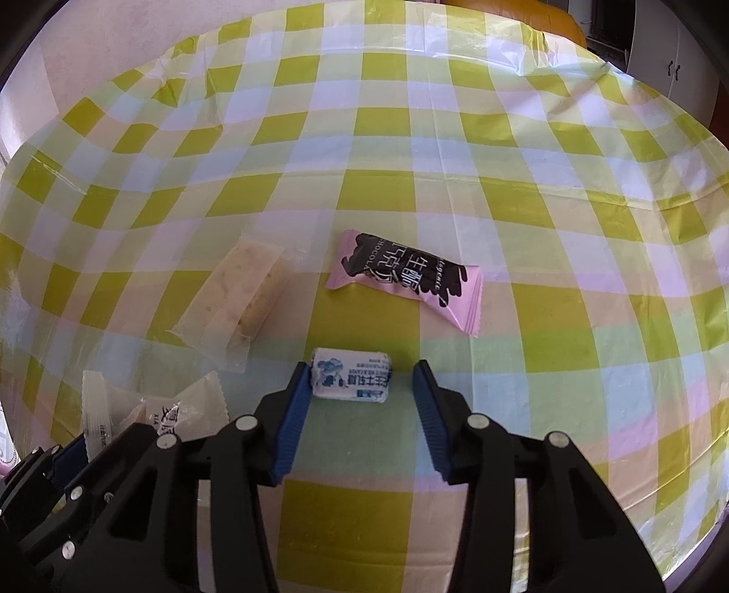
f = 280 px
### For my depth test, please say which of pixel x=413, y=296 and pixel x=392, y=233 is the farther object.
pixel x=392, y=233

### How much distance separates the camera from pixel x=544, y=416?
11.0 cm

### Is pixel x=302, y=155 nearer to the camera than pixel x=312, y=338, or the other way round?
pixel x=312, y=338

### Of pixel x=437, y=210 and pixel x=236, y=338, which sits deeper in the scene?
pixel x=437, y=210

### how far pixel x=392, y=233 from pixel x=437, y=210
4.1 cm

